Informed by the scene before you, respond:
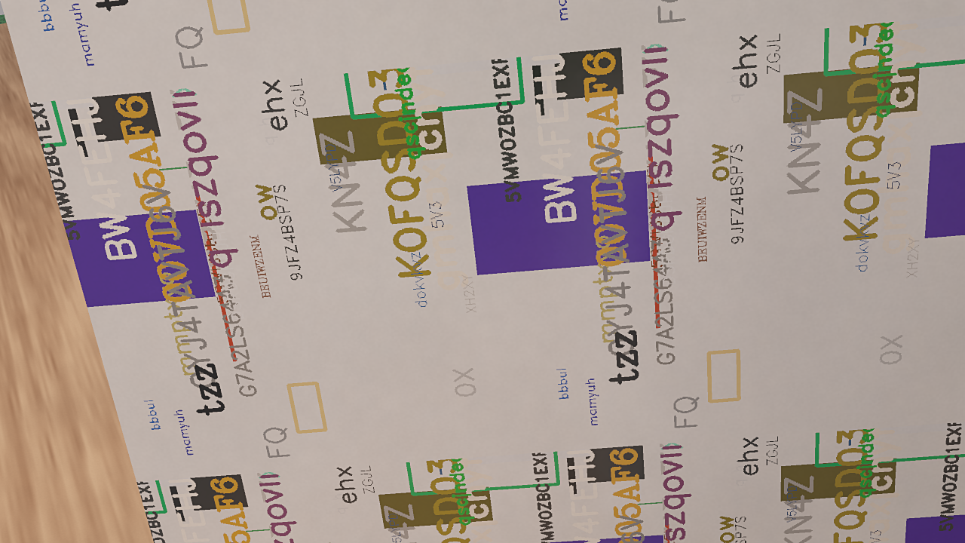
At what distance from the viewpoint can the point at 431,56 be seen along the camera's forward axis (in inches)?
9.20

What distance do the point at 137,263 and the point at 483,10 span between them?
90 millimetres

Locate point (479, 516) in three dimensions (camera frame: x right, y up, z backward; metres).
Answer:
(-0.001, -0.057, -0.283)

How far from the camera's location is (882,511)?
0.28 metres

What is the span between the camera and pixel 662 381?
0.27 m

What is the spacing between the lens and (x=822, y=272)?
0.25 meters

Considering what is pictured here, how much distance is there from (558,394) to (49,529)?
298 millimetres

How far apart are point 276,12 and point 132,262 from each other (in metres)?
0.06

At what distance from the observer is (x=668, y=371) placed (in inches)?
10.41

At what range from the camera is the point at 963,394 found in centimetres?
26.5

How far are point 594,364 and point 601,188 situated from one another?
1.62 inches

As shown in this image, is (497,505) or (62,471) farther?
(62,471)

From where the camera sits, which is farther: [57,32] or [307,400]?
[307,400]

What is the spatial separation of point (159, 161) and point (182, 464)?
74mm

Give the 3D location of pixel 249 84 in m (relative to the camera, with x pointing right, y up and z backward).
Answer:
(-0.045, 0.036, -0.237)

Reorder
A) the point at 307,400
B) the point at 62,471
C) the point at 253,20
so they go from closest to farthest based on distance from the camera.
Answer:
1. the point at 253,20
2. the point at 307,400
3. the point at 62,471

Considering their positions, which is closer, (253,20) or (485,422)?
(253,20)

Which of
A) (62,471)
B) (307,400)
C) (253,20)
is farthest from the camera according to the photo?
(62,471)

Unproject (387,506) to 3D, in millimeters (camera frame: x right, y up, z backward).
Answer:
(-22, -54, -282)

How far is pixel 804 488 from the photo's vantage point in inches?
10.92

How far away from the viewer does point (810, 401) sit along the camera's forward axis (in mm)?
267

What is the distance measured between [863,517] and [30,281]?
0.54 meters

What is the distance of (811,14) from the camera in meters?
0.23
